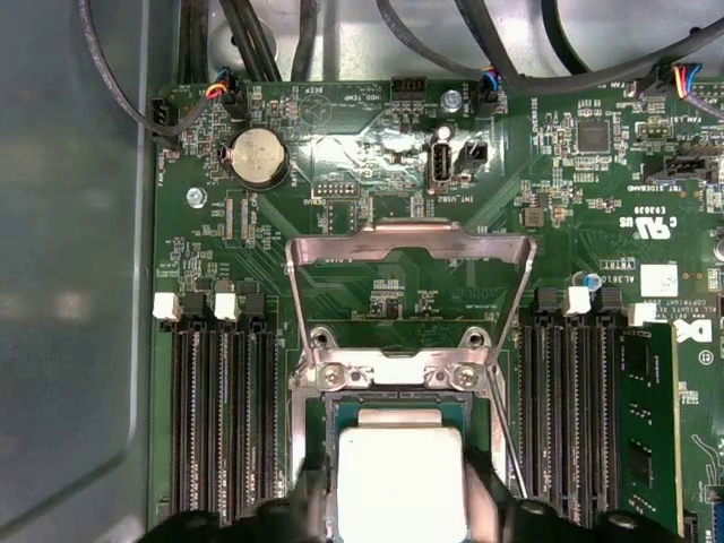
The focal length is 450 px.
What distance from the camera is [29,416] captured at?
0.11m

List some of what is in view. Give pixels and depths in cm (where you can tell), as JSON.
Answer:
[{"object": "cpu cover", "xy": [410, 241]}, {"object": "coin battery", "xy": [257, 155], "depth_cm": 16.1}]

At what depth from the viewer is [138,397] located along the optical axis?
0.515ft

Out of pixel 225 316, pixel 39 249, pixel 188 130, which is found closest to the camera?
pixel 39 249

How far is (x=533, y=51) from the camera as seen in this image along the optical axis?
0.587 feet

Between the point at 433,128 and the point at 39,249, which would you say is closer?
the point at 39,249

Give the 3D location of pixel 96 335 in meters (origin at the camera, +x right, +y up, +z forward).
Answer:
(-0.081, -0.018, 0.137)

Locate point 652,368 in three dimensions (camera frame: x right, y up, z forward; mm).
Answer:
(90, -28, 136)

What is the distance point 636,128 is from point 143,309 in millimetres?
191

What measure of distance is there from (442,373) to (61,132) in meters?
0.14

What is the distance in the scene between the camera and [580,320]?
0.490 ft

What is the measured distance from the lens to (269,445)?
15.9cm

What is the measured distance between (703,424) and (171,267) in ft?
0.66

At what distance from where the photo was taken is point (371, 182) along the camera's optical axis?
6.49 inches

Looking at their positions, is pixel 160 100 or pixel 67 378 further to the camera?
pixel 160 100

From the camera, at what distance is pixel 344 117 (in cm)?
16.6

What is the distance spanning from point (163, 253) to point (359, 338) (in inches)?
3.11

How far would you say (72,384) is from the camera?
12.6 centimetres
